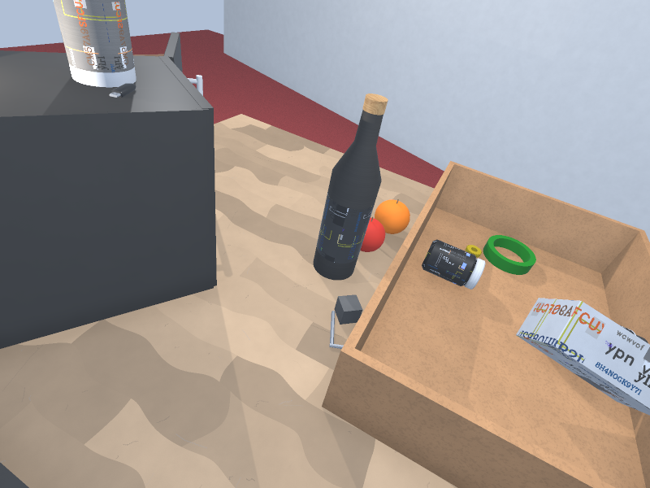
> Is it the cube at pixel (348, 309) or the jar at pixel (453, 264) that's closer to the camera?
cube
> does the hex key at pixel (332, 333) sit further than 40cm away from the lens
Yes
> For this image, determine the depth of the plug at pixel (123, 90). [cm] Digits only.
37.8
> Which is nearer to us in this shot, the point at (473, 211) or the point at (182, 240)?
point at (182, 240)
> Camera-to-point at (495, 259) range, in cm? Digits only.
73.5
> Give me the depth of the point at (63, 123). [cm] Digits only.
33.2
